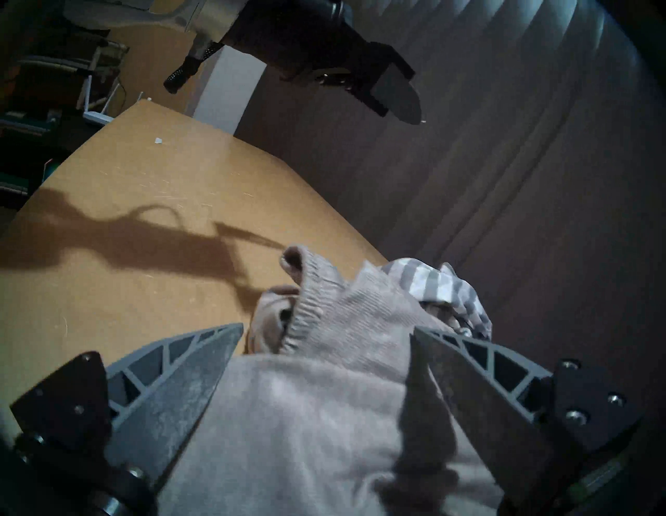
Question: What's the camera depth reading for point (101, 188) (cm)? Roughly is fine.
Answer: 23 cm

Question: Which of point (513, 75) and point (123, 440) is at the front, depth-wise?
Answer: point (123, 440)

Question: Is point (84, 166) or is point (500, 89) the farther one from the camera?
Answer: point (500, 89)

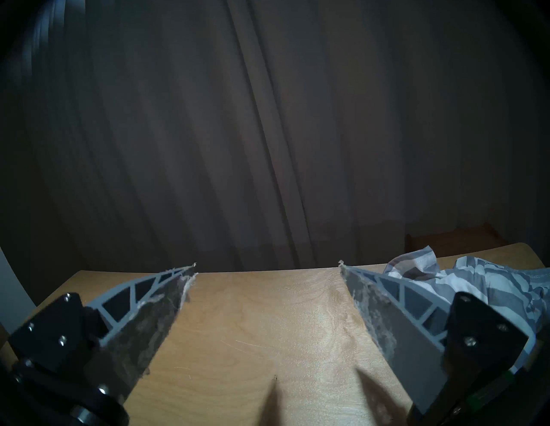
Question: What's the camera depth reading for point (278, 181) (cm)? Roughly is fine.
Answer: 83 cm

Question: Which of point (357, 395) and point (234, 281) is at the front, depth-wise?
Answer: point (357, 395)

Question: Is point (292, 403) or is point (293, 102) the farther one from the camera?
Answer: point (293, 102)

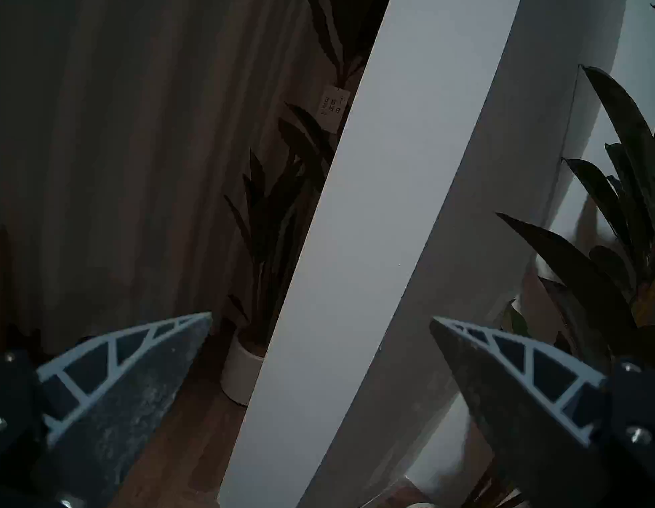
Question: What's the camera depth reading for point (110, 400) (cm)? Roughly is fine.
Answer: 6 cm

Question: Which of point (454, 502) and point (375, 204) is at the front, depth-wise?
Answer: point (375, 204)

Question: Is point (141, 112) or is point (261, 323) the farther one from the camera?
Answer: point (261, 323)

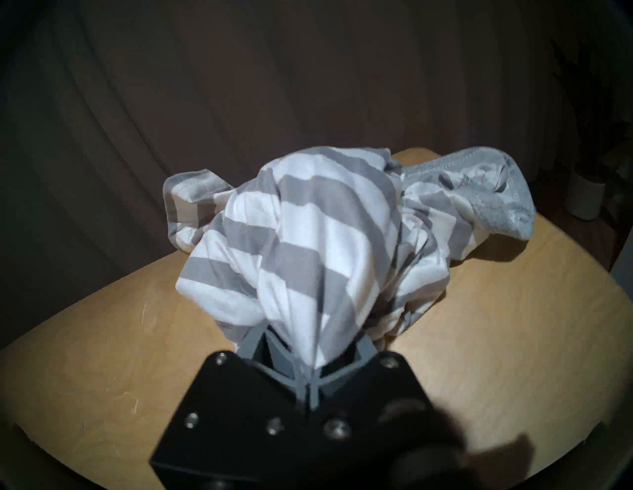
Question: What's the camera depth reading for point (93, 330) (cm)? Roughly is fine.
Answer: 24 cm

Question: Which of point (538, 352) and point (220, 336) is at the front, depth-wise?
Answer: point (538, 352)

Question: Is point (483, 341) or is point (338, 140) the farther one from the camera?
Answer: point (338, 140)

